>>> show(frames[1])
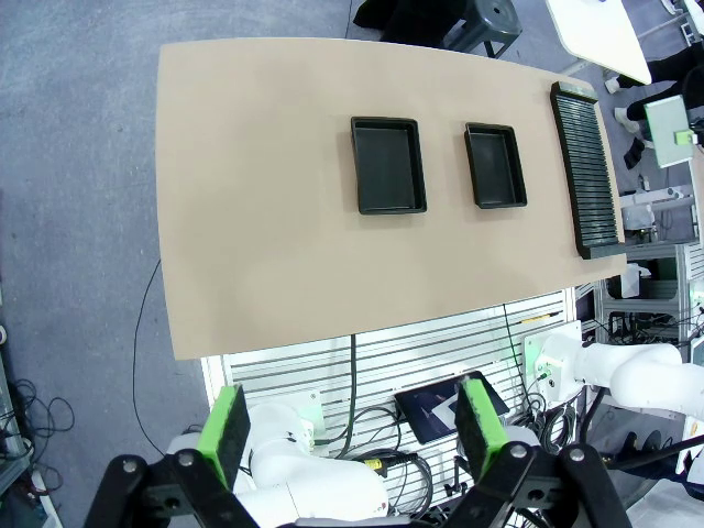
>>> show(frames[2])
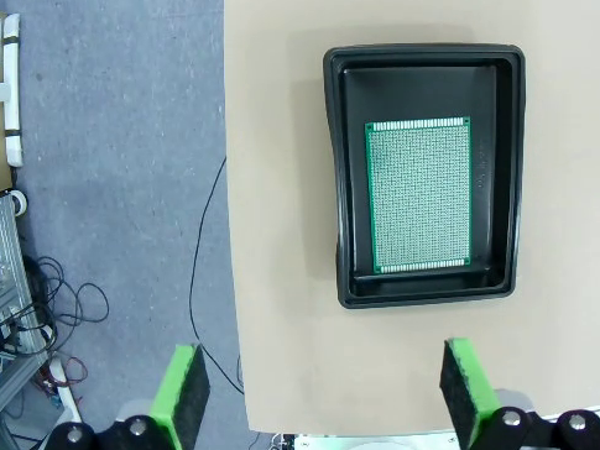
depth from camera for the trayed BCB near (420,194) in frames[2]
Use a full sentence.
The distance from the camera to the trayed BCB near (420,194) in frames[2] is 0.33 m.

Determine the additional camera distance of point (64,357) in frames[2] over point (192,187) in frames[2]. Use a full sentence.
Taking point (192,187) in frames[2] as the reference, point (64,357) in frames[2] is farther away by 0.25 m.

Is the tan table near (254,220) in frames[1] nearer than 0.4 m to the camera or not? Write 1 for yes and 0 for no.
0

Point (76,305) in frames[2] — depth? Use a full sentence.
The photo places point (76,305) in frames[2] at a depth of 1.42 m.

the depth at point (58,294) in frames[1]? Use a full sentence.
Along the camera's viewing axis, point (58,294) in frames[1] is 1.28 m out.

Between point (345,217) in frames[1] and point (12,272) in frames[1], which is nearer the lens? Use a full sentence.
Measured from the camera, the closer of point (12,272) in frames[1] and point (345,217) in frames[1] is point (345,217) in frames[1].

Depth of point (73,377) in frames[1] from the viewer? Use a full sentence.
Relative to the camera, point (73,377) in frames[1] sits at a depth of 1.29 m.

